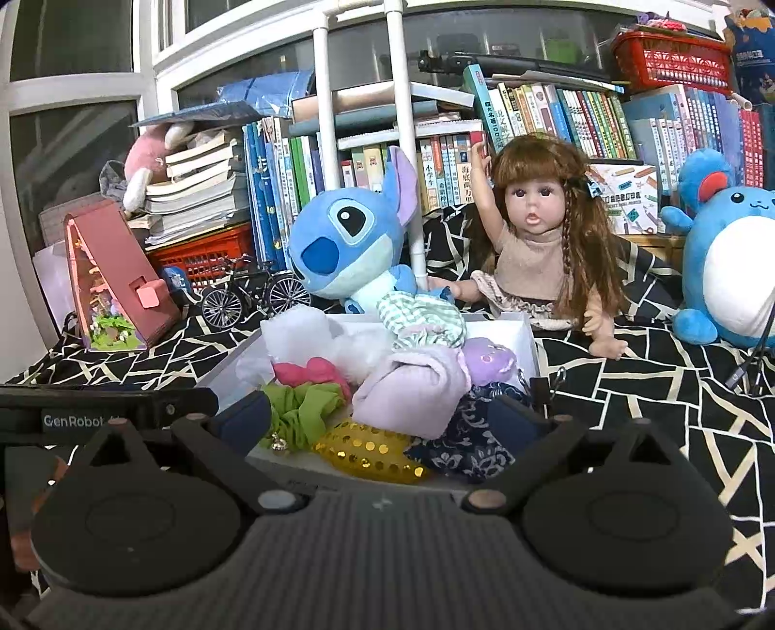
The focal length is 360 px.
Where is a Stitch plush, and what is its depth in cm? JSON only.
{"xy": [345, 244], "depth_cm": 37.8}
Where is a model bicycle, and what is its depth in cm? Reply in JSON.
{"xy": [270, 294], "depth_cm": 50.9}
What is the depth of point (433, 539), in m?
0.05
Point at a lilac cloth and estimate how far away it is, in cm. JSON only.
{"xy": [412, 394], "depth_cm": 20.6}
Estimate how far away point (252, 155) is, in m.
0.47
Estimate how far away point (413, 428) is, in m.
0.21
